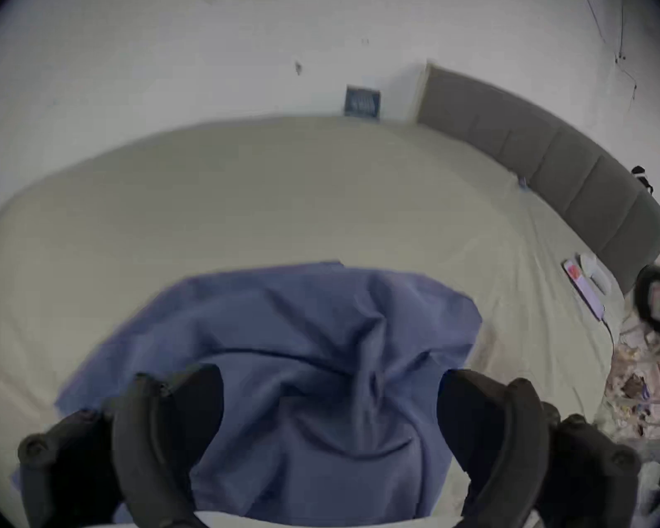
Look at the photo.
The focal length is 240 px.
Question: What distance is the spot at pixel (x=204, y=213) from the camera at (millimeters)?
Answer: About 298mm from the camera.

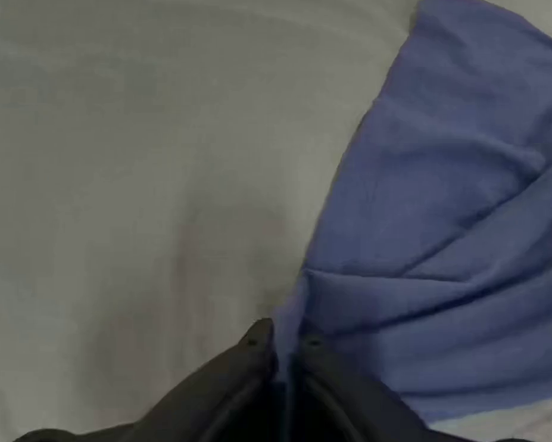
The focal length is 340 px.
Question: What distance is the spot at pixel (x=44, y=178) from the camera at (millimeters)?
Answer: About 154mm from the camera.

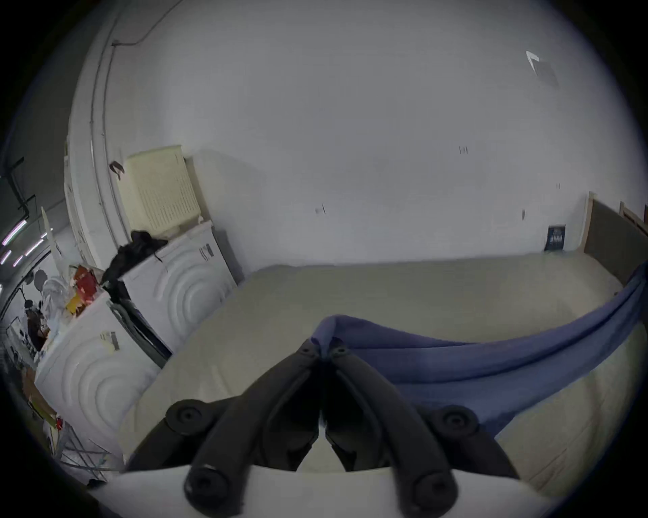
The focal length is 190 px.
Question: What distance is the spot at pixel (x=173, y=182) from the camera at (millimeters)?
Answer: About 741mm from the camera.

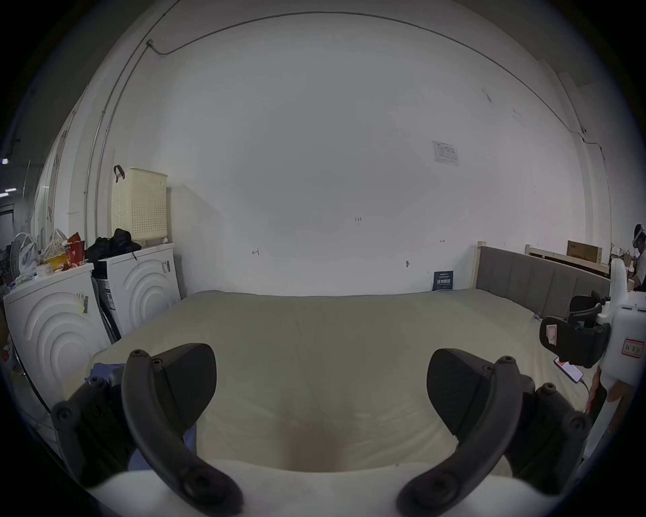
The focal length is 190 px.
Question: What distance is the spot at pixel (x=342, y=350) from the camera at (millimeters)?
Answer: About 604mm from the camera.

